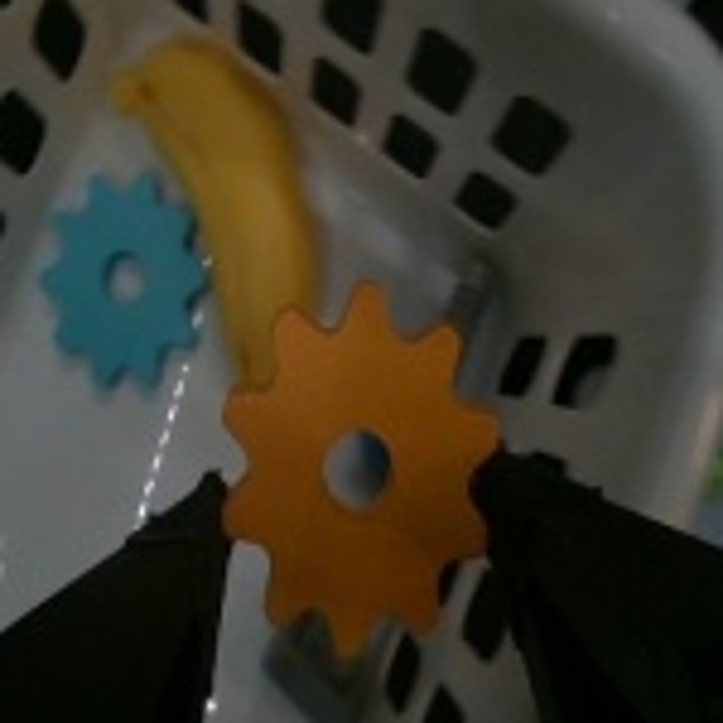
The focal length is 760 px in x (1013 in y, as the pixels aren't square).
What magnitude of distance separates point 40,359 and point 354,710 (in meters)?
0.13

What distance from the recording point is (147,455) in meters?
0.24

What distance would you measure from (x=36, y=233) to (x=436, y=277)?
0.423 feet

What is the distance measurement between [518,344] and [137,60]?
5.41 inches

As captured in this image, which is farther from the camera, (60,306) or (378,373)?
(60,306)

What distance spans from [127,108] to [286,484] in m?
0.14

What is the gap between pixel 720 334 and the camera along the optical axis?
5.64 inches

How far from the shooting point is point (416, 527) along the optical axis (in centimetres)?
13.4

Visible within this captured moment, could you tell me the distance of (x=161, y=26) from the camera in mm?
231

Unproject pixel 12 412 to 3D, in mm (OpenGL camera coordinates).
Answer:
(-112, -12, -238)

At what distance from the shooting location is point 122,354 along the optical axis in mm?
237

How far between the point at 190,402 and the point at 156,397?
1.1cm

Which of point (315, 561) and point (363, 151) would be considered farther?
point (363, 151)

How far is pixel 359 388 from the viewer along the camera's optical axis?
13.3cm

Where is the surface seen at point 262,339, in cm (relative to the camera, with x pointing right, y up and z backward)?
(-2.9, 0.5, -22.3)

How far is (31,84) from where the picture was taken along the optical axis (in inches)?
8.19

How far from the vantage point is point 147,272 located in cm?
23.8

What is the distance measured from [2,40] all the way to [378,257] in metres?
0.12

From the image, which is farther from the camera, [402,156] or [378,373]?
[402,156]

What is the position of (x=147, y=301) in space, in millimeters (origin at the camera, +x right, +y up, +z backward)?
(-68, 14, -238)

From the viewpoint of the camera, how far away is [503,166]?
0.20 metres
